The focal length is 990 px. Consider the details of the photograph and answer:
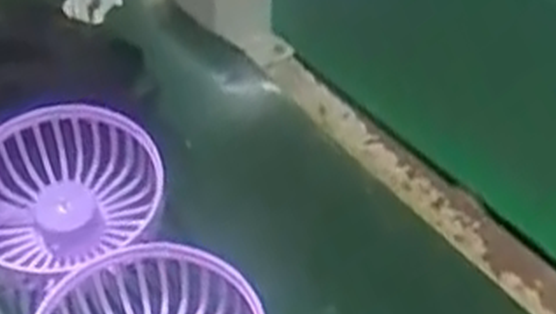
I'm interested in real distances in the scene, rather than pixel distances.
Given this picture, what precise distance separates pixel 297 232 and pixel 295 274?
0.023 metres

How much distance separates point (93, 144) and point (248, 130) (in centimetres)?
8.5

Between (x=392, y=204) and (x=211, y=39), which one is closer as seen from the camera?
(x=392, y=204)

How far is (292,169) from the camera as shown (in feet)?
1.555

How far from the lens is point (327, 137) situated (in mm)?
491

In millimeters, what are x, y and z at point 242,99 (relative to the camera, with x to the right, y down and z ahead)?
(-18, -30, 508)

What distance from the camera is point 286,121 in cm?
49.5

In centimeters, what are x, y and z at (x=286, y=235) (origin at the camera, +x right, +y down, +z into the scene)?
(0.4, 3.6, 44.9)

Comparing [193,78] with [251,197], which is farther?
[193,78]

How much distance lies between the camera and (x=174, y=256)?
392 mm

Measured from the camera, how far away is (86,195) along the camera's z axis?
0.433 meters

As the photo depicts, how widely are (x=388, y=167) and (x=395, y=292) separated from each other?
0.239 feet

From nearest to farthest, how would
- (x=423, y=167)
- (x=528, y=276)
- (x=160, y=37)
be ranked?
(x=528, y=276)
(x=423, y=167)
(x=160, y=37)

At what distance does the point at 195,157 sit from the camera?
19.05 inches

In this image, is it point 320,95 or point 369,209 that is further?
point 320,95

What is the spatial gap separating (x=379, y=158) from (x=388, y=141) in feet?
0.051

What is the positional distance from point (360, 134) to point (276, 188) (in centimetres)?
5.6

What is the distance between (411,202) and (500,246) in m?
0.043

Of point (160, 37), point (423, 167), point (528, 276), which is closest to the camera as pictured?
point (528, 276)

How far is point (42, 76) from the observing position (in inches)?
18.14

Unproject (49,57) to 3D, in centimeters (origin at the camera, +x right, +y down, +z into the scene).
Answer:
(-10.7, -4.7, 45.9)

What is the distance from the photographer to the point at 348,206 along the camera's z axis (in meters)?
0.457

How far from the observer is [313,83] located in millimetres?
515
